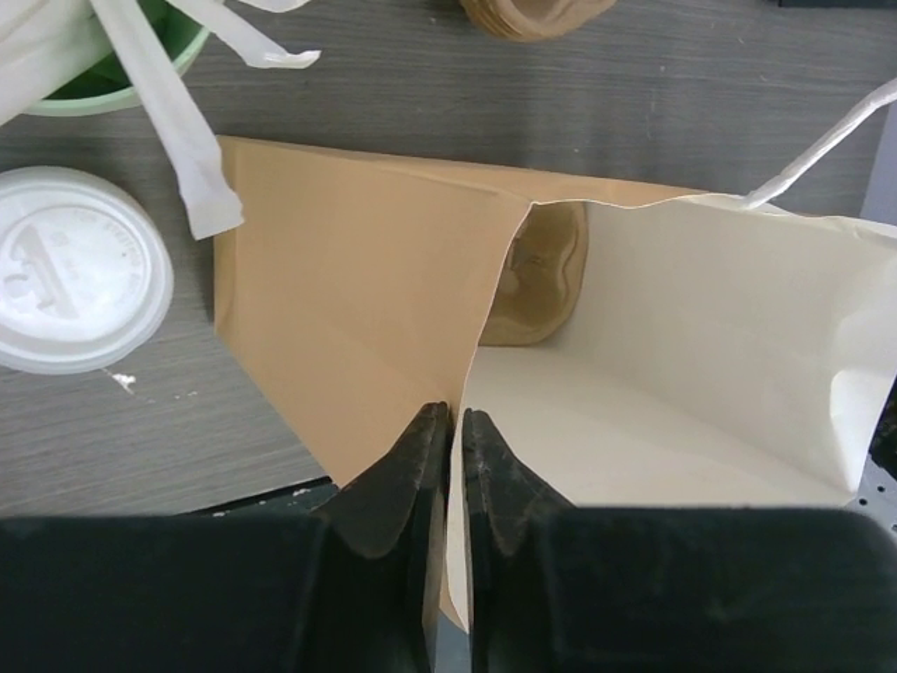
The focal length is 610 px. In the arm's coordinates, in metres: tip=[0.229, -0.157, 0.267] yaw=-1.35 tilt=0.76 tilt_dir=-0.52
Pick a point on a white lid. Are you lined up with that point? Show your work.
White lid: at (52, 272)
Going straight down, the gripper lands at: (224, 248)
Error right in the image: about -0.084 m
Error up in the image: about 0.004 m
Image right, in the arm's axes = (cos(yaw), sin(yaw)) = (cos(-1.35), sin(-1.35)) = (0.219, -0.976)
Image up, in the arm's axes = (-sin(yaw), cos(yaw)) = (0.976, 0.219)
Move = error right * image right + error up * image up = -0.084 * (0.219, -0.976) + 0.004 * (0.976, 0.219) = (-0.014, 0.083) m
Target = tip + move = (0.229, -0.157) + (-0.014, 0.083) = (0.215, -0.074) m
Length of the move = sqrt((-0.014)^2 + 0.083^2) = 0.084 m
Lined up (within 0.02 m)? 0.084 >= 0.02, so no
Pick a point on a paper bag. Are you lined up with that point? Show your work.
Paper bag: at (700, 393)
Going straight down, the gripper lands at: (224, 248)
Error right in the image: about 0.212 m
Error up in the image: about -0.076 m
Image right, in the arm's axes = (cos(yaw), sin(yaw)) = (cos(-1.35), sin(-1.35)) = (0.219, -0.976)
Image up, in the arm's axes = (-sin(yaw), cos(yaw)) = (0.976, 0.219)
Move = error right * image right + error up * image up = 0.212 * (0.219, -0.976) + (-0.076) * (0.976, 0.219) = (-0.028, -0.224) m
Target = tip + move = (0.229, -0.157) + (-0.028, -0.224) = (0.201, -0.381) m
Length of the move = sqrt((-0.028)^2 + (-0.224)^2) = 0.226 m
Lined up (within 0.02 m)? 0.226 >= 0.02, so no
